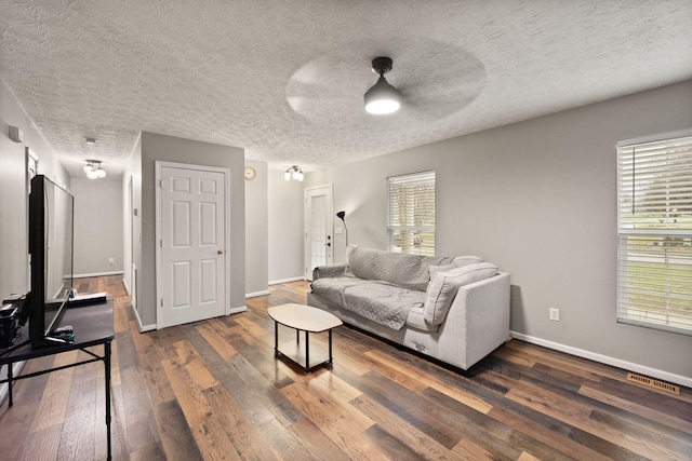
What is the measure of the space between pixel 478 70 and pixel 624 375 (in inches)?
110

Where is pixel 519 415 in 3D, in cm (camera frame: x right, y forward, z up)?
(117, 196, -124)

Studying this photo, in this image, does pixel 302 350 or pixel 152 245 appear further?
pixel 152 245

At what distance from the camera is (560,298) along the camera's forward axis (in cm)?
293

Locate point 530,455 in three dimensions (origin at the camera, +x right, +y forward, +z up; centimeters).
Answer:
(103, 162, -125)

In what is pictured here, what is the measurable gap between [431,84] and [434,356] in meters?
2.35

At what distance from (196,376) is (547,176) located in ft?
12.5

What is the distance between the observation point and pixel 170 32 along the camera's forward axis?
1.68m

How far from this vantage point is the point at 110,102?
2.62 metres

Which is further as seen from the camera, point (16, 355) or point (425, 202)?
point (425, 202)

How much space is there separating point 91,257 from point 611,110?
9.71m

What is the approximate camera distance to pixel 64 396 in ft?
7.20

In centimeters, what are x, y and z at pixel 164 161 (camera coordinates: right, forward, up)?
(-222, 357, 85)

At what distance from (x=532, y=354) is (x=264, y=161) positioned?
15.1 ft

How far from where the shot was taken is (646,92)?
96.7 inches

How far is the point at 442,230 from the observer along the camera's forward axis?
3904 millimetres

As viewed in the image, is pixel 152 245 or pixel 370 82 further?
pixel 152 245

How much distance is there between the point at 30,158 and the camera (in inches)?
118

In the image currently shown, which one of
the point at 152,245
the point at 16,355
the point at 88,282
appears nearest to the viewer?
the point at 16,355

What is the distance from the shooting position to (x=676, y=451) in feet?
5.46

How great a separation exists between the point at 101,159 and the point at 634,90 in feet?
23.0

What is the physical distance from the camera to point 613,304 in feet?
8.59

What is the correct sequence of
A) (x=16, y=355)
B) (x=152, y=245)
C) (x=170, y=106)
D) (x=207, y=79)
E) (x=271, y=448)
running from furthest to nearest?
(x=152, y=245) > (x=170, y=106) > (x=207, y=79) > (x=271, y=448) > (x=16, y=355)
